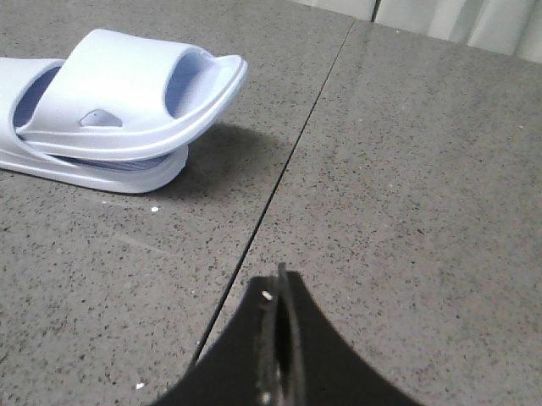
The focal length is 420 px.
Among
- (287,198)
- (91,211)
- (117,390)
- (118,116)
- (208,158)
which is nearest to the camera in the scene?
(117,390)

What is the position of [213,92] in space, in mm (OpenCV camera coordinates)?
(-38, -70, 291)

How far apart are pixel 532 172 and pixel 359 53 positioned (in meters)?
0.24

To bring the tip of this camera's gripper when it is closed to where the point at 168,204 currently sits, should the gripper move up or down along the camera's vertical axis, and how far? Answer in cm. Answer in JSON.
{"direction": "up", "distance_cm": 2.3}

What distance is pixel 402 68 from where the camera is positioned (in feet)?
1.68

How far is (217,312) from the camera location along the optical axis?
275mm

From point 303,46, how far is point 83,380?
1.432 ft

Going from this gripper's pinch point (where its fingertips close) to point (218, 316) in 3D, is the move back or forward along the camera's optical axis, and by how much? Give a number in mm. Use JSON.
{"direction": "forward", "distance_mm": 156}

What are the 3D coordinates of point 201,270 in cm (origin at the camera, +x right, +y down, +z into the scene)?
(-4.7, 5.4, 29.4)

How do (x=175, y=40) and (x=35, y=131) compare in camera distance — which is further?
(x=175, y=40)

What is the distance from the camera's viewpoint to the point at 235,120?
412mm

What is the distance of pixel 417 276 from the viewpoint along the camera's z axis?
1.013ft

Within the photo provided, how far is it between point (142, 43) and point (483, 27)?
0.46m

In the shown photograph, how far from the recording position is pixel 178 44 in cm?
31.1

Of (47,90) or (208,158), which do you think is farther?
(208,158)

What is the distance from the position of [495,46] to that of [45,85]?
0.55 metres

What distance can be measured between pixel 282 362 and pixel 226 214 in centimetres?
23.5

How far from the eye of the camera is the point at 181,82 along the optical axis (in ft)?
1.00

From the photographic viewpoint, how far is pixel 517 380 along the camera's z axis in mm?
264

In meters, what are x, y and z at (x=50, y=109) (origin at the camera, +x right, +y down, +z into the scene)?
(-0.146, -0.056, 0.281)

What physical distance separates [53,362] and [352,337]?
18.1 cm

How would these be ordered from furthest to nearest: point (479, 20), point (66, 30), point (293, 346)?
point (479, 20), point (66, 30), point (293, 346)

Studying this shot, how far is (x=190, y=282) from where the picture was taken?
287mm

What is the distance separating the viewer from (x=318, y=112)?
0.44 metres

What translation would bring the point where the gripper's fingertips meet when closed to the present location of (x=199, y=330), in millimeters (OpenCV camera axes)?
(-47, 55, 148)

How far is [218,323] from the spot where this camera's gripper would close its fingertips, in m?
0.17

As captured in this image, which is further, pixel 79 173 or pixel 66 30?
pixel 66 30
